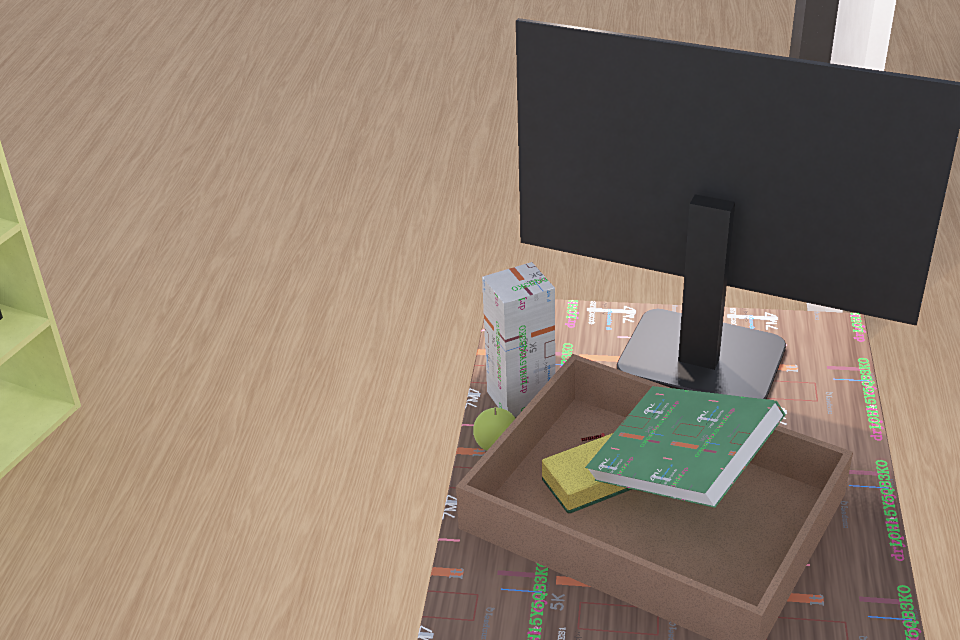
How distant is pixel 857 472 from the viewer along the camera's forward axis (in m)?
1.656

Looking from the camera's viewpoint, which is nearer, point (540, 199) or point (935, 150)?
point (935, 150)

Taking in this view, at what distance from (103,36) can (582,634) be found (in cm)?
409.7

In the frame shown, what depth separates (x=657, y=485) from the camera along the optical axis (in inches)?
58.61

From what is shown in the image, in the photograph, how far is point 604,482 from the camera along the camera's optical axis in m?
1.588

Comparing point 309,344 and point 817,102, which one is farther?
point 309,344

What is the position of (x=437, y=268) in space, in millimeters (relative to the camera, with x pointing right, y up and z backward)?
(-121, 147, -3589)

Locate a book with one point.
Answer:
(686, 444)

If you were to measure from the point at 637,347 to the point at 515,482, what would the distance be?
0.326m

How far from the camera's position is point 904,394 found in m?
3.086

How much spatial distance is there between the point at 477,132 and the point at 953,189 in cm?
151.4

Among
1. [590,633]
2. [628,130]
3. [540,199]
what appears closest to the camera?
[590,633]

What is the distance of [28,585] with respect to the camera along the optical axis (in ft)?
8.870

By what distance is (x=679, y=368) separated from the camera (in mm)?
1823

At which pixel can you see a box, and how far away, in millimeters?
(518, 335), 1681 millimeters

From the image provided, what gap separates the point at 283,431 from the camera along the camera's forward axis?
3.064 m

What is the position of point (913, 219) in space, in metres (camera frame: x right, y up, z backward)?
(0.545, 0.126, -1.583)

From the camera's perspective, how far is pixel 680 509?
5.284 feet

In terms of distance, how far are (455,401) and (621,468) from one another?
159.9 centimetres
